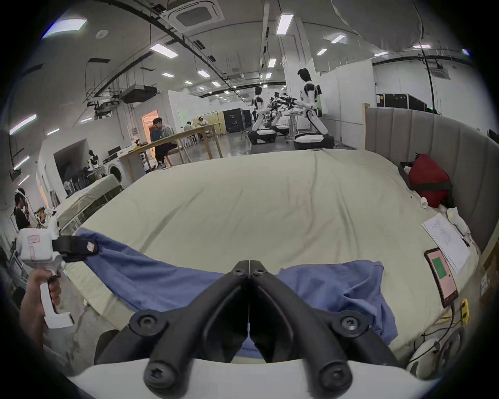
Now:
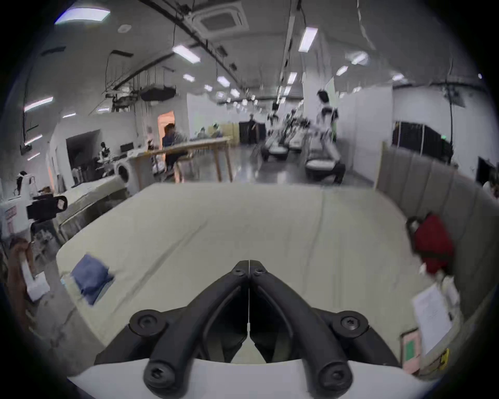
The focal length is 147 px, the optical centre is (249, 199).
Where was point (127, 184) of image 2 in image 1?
[121, 182]
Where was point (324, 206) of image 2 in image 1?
[317, 163]
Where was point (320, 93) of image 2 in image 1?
[300, 71]
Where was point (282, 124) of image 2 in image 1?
[267, 107]
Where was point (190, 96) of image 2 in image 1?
[172, 93]
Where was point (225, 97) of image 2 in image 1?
[207, 90]
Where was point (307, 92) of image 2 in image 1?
[289, 75]
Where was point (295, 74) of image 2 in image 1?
[274, 60]
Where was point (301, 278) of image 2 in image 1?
[307, 212]
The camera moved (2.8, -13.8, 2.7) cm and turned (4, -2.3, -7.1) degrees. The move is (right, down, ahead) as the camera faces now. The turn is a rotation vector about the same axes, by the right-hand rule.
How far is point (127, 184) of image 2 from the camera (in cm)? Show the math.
Same point in image 1: (121, 182)
Lens distortion: too large to triangulate
Depth by eye ≈ 217.5 cm
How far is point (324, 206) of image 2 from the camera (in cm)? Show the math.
Same point in image 1: (317, 163)
Lens distortion: too large to triangulate
Depth by eye ≈ 71.3 cm
